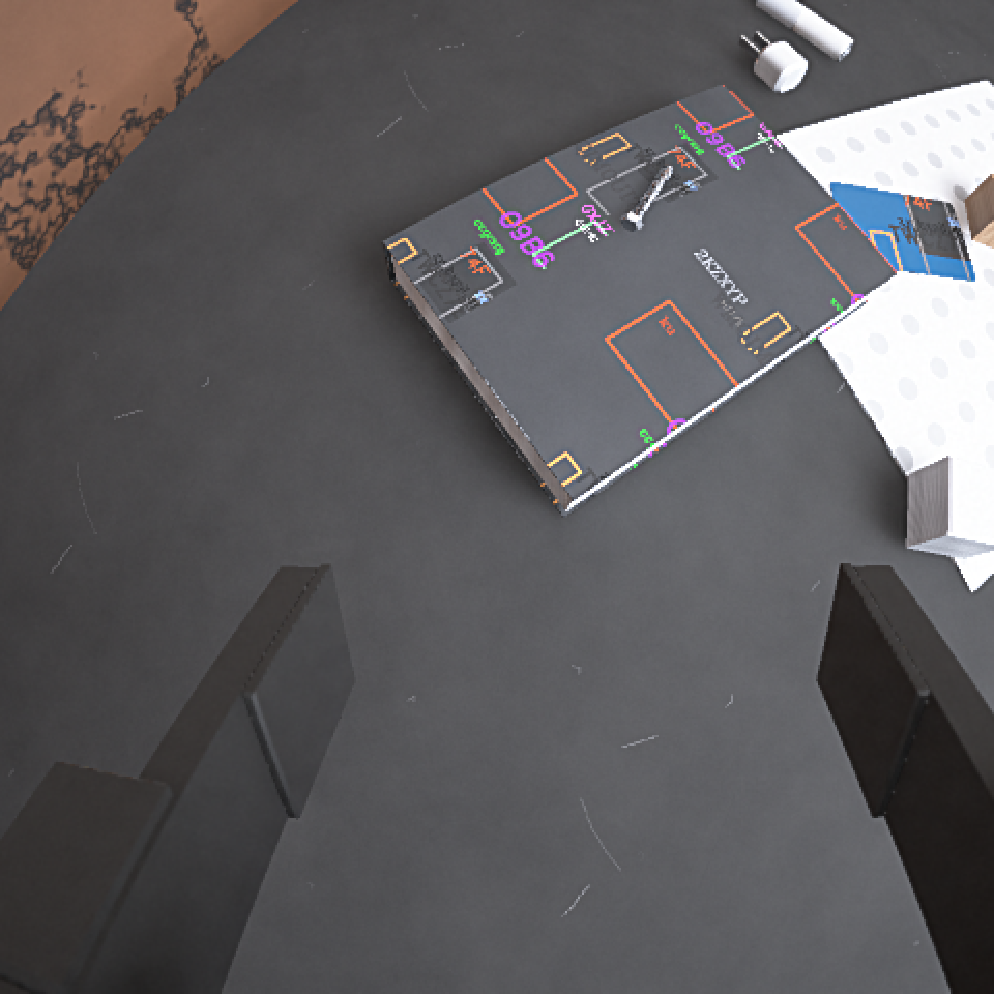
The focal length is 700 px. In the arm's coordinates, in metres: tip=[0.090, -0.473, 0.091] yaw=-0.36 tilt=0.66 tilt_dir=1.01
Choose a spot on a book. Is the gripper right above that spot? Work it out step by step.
Book: at (638, 301)
Where the gripper would land, going straight down: (524, 645)
Offset right in the picture ≈ 0.041 m
Offset up in the picture ≈ 0.131 m
Picture right, in the arm's axes = (cos(yaw), sin(yaw)) = (cos(-0.36), sin(-0.36)) = (0.936, -0.352)
Picture up, in the arm's axes = (-sin(yaw), cos(yaw)) = (0.352, 0.936)
Move = offset right * picture right + offset up * picture up = 0.041 * (0.936, -0.352) + 0.131 * (0.352, 0.936) = (0.084, 0.108) m
Target = tip + move = (0.090, -0.473) + (0.084, 0.108) = (0.174, -0.365) m
Length of the move = sqrt(0.084^2 + 0.108^2) = 0.137 m
Lined up (within 0.02 m)? 0.137 >= 0.02, so no
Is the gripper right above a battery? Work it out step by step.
Battery: at (808, 25)
Where the gripper would land, going straight down: (524, 645)
Offset right in the picture ≈ 0.165 m
Offset up in the picture ≈ 0.361 m
Picture right, in the arm's axes = (cos(yaw), sin(yaw)) = (cos(-0.36), sin(-0.36)) = (0.936, -0.352)
Picture up, in the arm's axes = (-sin(yaw), cos(yaw)) = (0.352, 0.936)
Move = offset right * picture right + offset up * picture up = 0.165 * (0.936, -0.352) + 0.361 * (0.352, 0.936) = (0.282, 0.280) m
Target = tip + move = (0.090, -0.473) + (0.282, 0.280) = (0.372, -0.193) m
Length of the move = sqrt(0.282^2 + 0.280^2) = 0.397 m
Lined up (within 0.02 m)? 0.397 >= 0.02, so no
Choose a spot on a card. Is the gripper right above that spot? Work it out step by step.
Card: at (910, 230)
Where the gripper would land, going straight down: (524, 645)
Offset right in the picture ≈ 0.204 m
Offset up in the picture ≈ 0.213 m
Picture right, in the arm's axes = (cos(yaw), sin(yaw)) = (cos(-0.36), sin(-0.36)) = (0.936, -0.352)
Picture up, in the arm's axes = (-sin(yaw), cos(yaw)) = (0.352, 0.936)
Move = offset right * picture right + offset up * picture up = 0.204 * (0.936, -0.352) + 0.213 * (0.352, 0.936) = (0.266, 0.128) m
Target = tip + move = (0.090, -0.473) + (0.266, 0.128) = (0.356, -0.345) m
Length of the move = sqrt(0.266^2 + 0.128^2) = 0.295 m
Lined up (within 0.02 m)? 0.295 >= 0.02, so no
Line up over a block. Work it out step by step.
Block: at (957, 508)
Where the gripper would land, going straight down: (524, 645)
Offset right in the picture ≈ 0.175 m
Offset up in the picture ≈ 0.050 m
Picture right, in the arm's axes = (cos(yaw), sin(yaw)) = (cos(-0.36), sin(-0.36)) = (0.936, -0.352)
Picture up, in the arm's axes = (-sin(yaw), cos(yaw)) = (0.352, 0.936)
Move = offset right * picture right + offset up * picture up = 0.175 * (0.936, -0.352) + 0.050 * (0.352, 0.936) = (0.181, -0.015) m
Target = tip + move = (0.090, -0.473) + (0.181, -0.015) = (0.271, -0.488) m
Length of the move = sqrt(0.181^2 + (-0.015)^2) = 0.182 m
Lined up already (within 0.02 m)? 0.182 >= 0.02, so no
